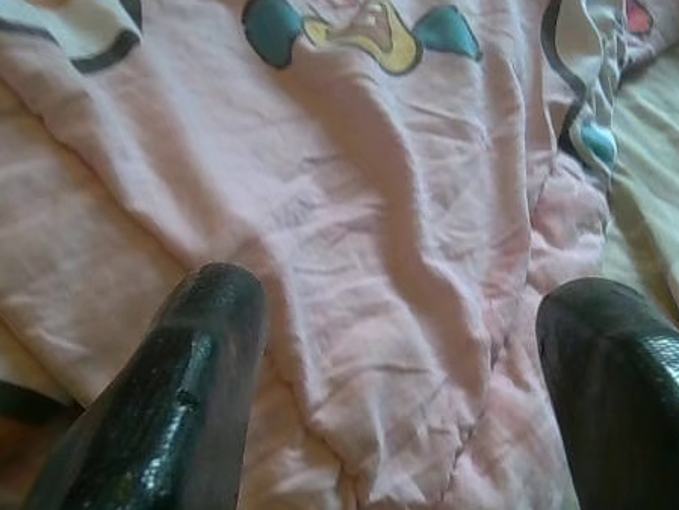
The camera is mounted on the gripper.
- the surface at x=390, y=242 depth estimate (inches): 11
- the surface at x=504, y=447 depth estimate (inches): 9
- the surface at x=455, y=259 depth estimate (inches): 11
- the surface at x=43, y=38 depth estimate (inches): 9
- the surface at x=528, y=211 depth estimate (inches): 12
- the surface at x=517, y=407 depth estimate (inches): 9
